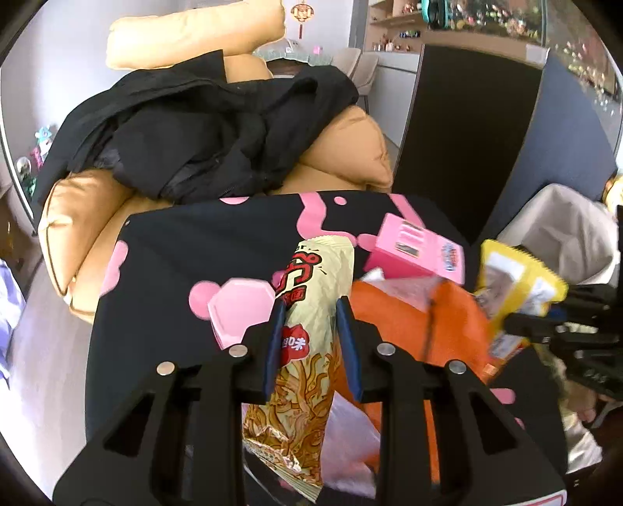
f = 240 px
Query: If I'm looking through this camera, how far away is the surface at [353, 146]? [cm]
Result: approximately 40.1 centimetres
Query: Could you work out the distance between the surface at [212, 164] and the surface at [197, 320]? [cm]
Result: approximately 28.4 centimetres
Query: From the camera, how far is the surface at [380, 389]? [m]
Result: approximately 0.063 metres
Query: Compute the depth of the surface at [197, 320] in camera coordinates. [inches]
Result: approximately 7.8 inches
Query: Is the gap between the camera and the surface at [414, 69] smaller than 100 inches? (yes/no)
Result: yes
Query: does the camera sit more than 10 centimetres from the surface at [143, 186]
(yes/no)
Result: yes
